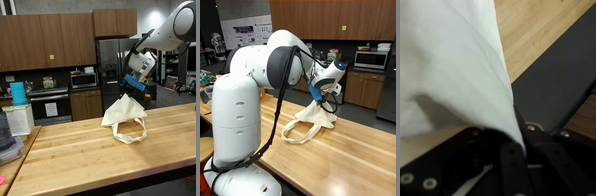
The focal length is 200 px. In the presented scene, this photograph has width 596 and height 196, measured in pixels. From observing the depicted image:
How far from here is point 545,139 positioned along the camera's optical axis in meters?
0.115

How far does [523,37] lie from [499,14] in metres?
0.079

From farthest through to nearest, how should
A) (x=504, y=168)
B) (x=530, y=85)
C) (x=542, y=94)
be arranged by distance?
(x=542, y=94)
(x=530, y=85)
(x=504, y=168)

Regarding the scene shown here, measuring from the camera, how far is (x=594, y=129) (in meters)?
2.402

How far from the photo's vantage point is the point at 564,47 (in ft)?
6.914

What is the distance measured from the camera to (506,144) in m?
0.103

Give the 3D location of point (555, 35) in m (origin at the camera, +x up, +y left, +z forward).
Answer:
(0.141, -0.130, 0.477)

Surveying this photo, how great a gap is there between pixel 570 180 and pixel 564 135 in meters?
0.045

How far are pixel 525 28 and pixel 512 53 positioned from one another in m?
0.056

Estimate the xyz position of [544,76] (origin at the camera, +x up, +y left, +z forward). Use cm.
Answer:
(20.7, -44.4, 200.8)

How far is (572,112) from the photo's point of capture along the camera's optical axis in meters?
2.683

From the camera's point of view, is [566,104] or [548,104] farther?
[566,104]

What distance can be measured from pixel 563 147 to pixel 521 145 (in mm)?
26

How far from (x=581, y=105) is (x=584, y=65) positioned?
1.775ft

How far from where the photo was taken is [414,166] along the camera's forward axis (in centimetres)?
8.6

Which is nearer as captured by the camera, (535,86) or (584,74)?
(535,86)

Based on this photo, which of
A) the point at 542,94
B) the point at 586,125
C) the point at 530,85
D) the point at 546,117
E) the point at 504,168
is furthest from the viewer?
the point at 586,125

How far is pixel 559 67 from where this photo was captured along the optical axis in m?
2.146

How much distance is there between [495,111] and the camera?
125 millimetres

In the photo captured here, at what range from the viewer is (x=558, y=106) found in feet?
7.772

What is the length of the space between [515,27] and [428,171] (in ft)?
1.126

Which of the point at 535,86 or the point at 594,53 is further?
the point at 594,53

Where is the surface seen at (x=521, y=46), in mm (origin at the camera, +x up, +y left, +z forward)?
(101, -46, 405)
